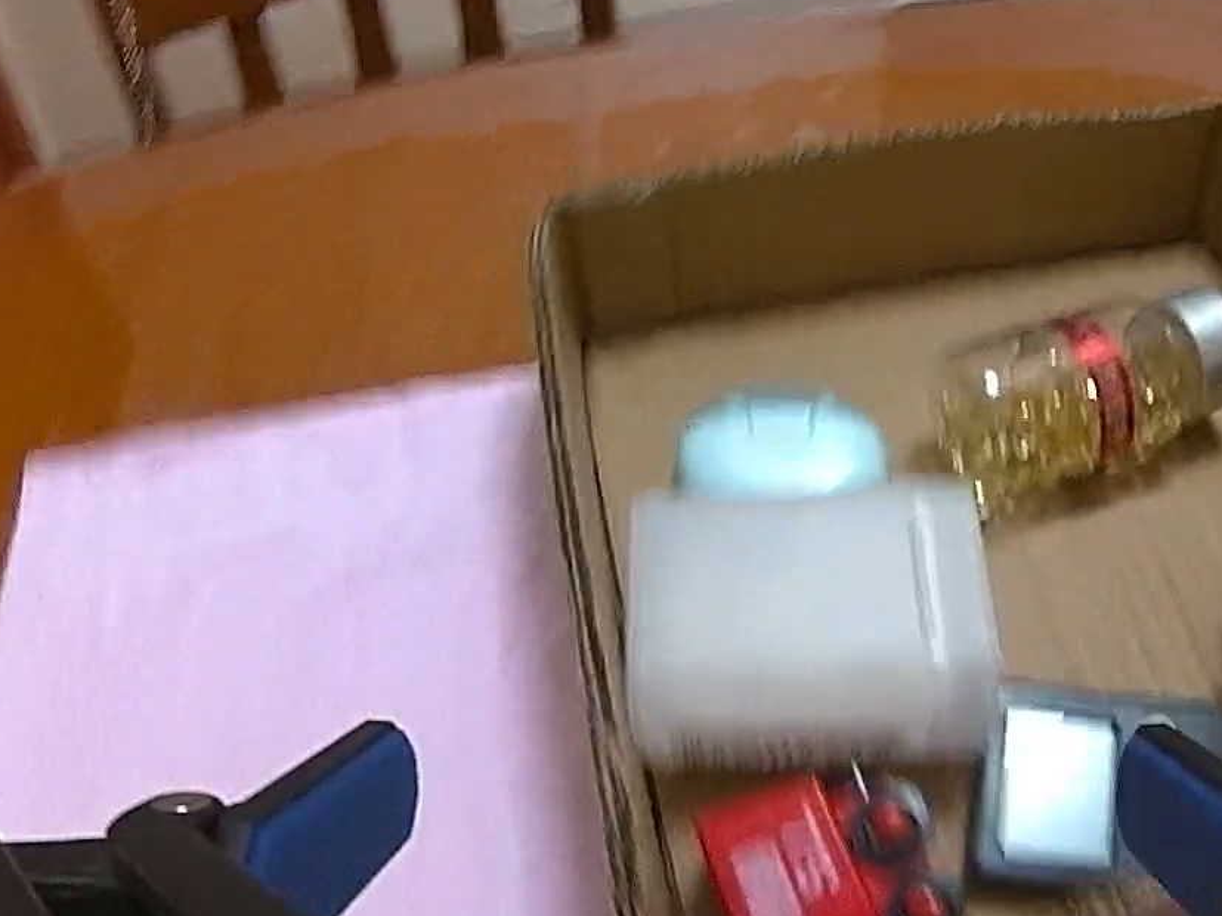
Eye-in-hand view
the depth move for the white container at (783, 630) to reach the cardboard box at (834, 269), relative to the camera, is farther
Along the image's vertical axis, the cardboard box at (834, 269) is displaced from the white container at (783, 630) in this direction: up.
